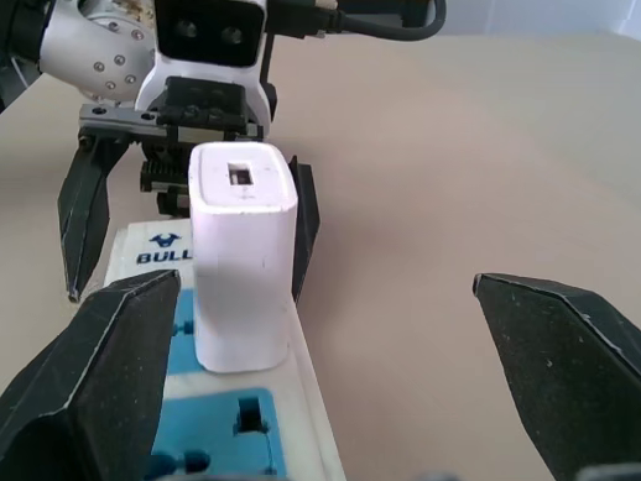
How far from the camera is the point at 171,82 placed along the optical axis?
0.210m

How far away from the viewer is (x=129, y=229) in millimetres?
184

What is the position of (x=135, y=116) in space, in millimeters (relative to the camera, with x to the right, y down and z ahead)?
(-78, -52, 201)

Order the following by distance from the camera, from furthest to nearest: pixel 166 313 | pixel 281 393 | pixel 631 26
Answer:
pixel 631 26 → pixel 281 393 → pixel 166 313

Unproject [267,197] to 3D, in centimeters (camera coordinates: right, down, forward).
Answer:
(-1.3, -1.1, 12.3)

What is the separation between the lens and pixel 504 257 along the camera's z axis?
0.242 metres

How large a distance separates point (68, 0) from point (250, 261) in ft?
0.697

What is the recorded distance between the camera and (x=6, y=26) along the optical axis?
23.8 centimetres

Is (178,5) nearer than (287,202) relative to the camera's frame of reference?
No

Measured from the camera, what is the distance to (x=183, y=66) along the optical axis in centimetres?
20.9

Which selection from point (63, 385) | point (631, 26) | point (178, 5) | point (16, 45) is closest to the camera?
point (63, 385)

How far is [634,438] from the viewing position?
0.065 metres

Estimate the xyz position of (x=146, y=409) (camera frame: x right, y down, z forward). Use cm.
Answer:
(-2.8, 2.7, 7.7)

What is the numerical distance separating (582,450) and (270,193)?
0.084 meters

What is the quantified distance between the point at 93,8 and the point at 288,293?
0.704 ft

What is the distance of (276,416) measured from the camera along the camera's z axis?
4.96 inches

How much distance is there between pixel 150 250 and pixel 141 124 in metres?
0.059

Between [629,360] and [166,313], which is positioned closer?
[629,360]

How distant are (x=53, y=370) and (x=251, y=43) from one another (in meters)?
0.168

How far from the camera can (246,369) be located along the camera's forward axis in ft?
0.457

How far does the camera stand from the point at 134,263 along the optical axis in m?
0.169

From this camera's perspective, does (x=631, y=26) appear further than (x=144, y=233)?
Yes
